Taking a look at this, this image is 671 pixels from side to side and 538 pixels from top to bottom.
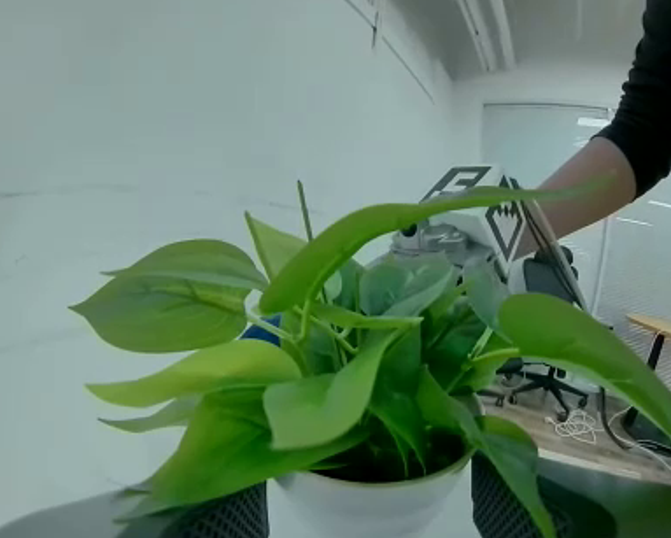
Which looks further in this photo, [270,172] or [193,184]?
[270,172]

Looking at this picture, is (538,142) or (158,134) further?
(538,142)

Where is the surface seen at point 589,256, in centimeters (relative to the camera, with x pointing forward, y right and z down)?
(156.0, 194.3, -21.6)

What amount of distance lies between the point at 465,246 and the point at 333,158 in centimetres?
100.0

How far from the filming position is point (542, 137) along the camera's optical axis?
1.76 m

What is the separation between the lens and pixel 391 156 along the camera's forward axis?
1442 millimetres

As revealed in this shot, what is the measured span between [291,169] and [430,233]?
81.7 cm

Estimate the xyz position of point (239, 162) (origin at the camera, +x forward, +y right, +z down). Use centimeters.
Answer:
(78.6, -28.5, -32.4)

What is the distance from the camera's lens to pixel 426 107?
1.76m

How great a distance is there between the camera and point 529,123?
1811 mm

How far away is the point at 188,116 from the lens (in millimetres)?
654

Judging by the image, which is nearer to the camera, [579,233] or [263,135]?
[263,135]

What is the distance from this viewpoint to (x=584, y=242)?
1.59 meters

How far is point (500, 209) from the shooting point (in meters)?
0.20

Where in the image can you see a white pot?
[360,524]

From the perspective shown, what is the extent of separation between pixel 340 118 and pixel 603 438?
89.91 inches

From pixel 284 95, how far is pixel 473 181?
898 mm

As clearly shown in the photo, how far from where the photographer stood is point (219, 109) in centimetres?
72.1
